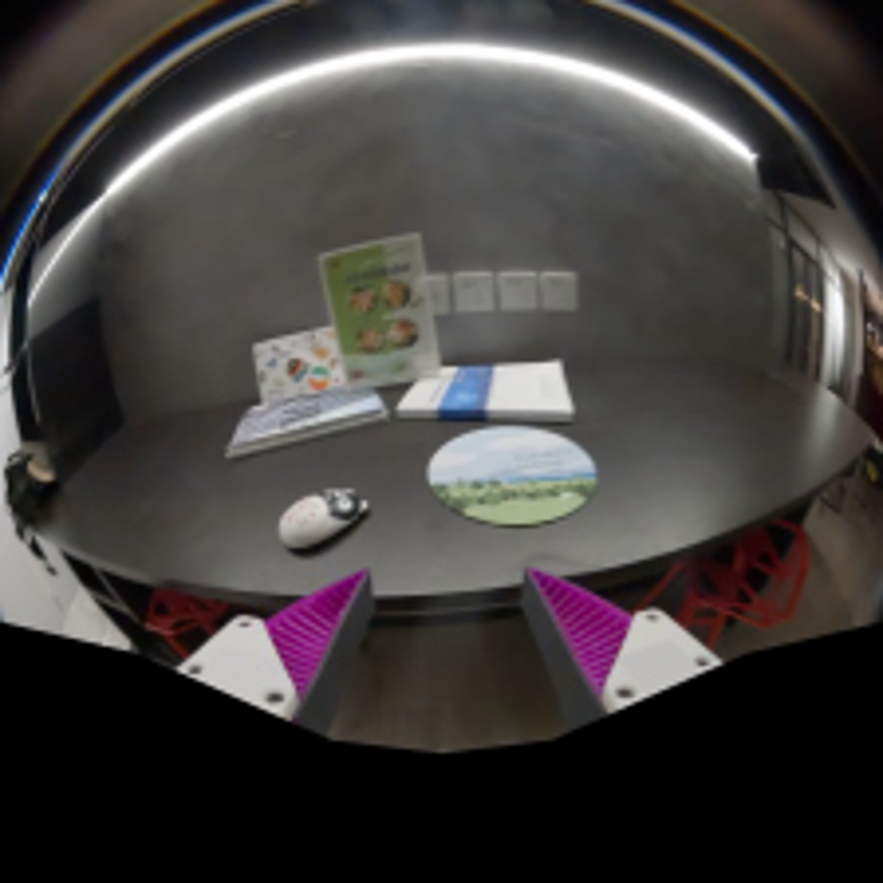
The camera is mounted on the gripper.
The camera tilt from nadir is 62°.
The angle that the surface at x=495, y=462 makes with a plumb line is 89°.
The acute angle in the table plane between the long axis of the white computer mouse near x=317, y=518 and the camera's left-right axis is 44°.
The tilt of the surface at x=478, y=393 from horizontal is 1°.
